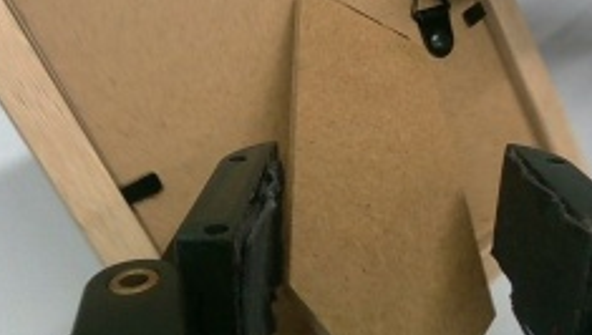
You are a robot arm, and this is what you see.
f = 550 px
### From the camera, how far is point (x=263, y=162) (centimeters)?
approximately 8.4 cm

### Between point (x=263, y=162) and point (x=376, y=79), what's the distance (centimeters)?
approximately 3.4 cm

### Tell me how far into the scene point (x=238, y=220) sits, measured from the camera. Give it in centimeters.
approximately 6.7 cm

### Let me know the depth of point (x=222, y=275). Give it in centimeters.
approximately 6.4 cm

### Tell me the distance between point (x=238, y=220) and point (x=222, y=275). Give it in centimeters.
approximately 0.7 cm

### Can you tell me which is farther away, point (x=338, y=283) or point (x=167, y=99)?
point (x=167, y=99)

